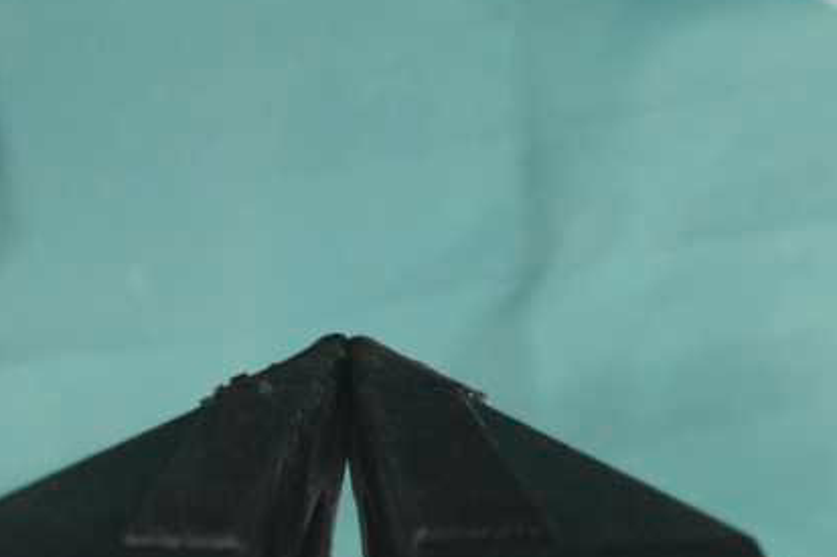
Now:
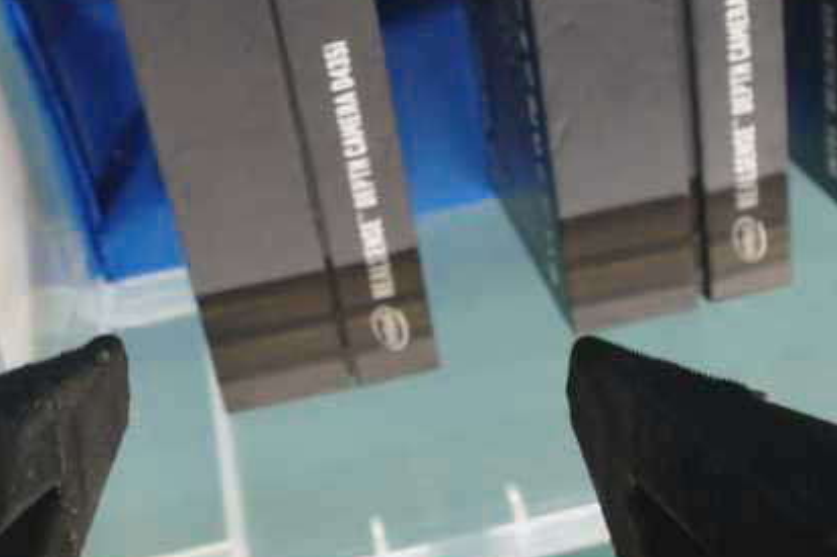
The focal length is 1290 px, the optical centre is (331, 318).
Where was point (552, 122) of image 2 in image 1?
out of view
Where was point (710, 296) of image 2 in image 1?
out of view
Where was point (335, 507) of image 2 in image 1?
out of view
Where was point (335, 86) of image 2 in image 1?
out of view
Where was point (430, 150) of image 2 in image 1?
out of view
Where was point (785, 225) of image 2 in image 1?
out of view
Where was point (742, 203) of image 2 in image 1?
out of view
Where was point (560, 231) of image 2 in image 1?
out of view
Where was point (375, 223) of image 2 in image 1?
out of view
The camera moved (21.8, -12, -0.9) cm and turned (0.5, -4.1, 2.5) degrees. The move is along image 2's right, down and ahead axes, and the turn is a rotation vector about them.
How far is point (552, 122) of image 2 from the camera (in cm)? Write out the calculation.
In image 1: out of view, so can't triangulate
Depth: about 28.5 cm
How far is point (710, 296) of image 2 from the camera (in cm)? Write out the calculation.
In image 1: out of view, so can't triangulate
Depth: about 31.0 cm
